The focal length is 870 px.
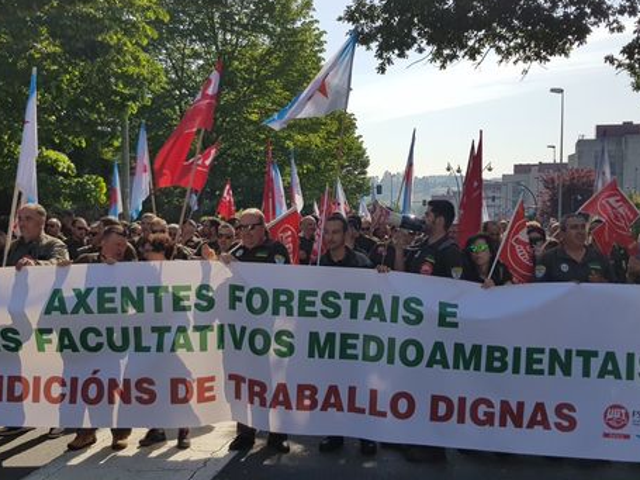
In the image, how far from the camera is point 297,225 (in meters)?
8.67

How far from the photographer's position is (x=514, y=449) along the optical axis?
18.7 feet

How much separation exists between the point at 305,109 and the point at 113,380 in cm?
293

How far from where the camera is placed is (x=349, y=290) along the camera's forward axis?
5.95 metres

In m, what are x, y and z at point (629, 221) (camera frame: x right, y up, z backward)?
(3.54, 0.21, -9.91)

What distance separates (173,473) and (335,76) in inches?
145

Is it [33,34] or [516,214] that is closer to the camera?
[516,214]

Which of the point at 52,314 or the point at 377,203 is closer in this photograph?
the point at 52,314

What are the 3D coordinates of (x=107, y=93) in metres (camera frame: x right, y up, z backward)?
(-3.64, 2.51, -14.88)

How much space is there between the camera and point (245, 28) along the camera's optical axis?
33.3m

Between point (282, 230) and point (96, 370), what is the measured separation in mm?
3039

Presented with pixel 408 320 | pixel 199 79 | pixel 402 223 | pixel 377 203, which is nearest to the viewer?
pixel 408 320

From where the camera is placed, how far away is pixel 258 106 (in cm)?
3293

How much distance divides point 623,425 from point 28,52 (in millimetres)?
9636

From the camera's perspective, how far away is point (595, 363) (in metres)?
5.70

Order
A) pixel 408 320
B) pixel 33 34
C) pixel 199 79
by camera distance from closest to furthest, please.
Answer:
pixel 408 320
pixel 33 34
pixel 199 79

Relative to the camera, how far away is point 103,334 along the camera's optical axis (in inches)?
237

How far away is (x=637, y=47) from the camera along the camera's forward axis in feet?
45.0

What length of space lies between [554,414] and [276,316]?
1962 mm

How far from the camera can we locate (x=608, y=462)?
6.10 meters

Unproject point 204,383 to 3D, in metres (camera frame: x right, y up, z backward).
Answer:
(-0.79, -0.99, -5.97)

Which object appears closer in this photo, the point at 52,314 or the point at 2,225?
the point at 52,314

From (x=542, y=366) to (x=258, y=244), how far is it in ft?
7.41
